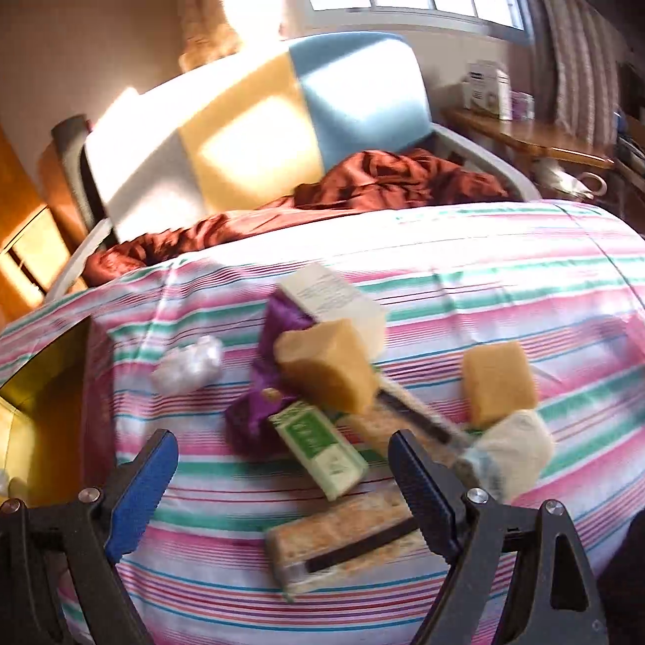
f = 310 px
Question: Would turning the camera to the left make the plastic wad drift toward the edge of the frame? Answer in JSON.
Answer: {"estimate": "no"}

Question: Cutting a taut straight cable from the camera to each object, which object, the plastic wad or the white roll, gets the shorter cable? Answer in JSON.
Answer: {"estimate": "the white roll"}

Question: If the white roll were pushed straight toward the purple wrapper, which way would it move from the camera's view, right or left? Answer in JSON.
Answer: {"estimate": "left"}

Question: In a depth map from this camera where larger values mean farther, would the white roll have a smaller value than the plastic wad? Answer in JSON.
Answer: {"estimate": "yes"}

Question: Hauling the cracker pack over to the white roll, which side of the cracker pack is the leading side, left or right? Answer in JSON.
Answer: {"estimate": "right"}

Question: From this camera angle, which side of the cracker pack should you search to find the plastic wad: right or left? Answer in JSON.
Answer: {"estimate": "left"}

